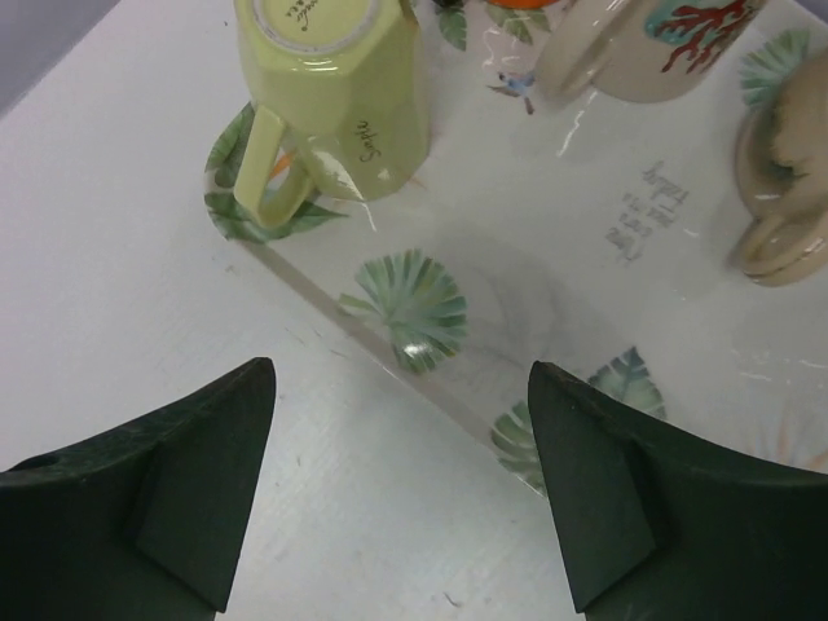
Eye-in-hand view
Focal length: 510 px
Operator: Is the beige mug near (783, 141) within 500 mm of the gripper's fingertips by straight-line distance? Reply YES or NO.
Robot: YES.
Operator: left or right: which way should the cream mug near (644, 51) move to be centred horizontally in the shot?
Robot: Left.
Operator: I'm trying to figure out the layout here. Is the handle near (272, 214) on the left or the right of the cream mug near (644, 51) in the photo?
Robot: Left.
